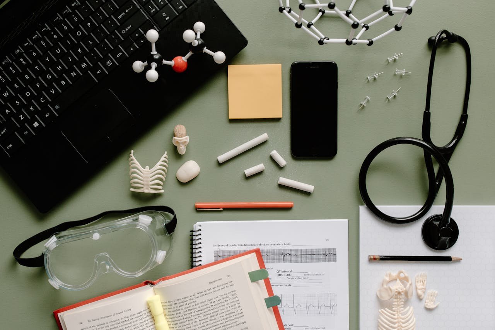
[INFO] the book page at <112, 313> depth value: 66 cm
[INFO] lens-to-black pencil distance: 70 cm
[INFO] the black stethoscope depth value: 69 cm
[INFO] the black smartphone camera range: 69 cm
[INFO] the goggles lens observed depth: 69 cm
